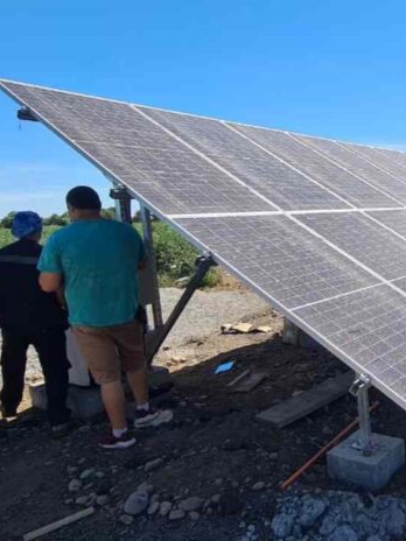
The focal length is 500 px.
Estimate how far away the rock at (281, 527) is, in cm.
330.9
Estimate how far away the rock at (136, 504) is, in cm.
368.9
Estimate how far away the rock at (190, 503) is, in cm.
364.8
